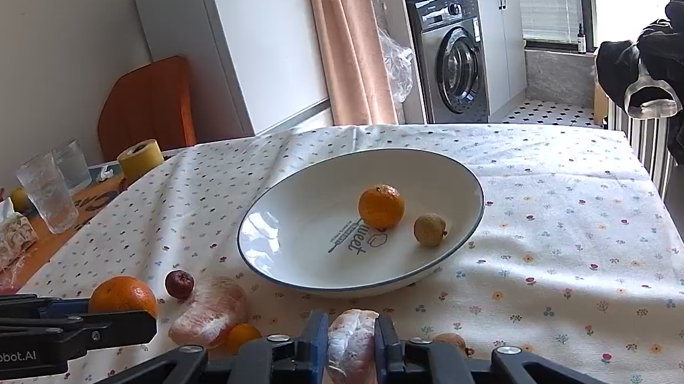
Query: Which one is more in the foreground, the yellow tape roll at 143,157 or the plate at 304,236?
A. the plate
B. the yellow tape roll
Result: A.
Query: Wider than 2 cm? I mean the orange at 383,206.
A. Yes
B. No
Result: A.
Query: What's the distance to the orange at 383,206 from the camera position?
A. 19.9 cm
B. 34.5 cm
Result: B.
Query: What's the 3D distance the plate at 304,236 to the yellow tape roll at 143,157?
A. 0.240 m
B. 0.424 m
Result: B.
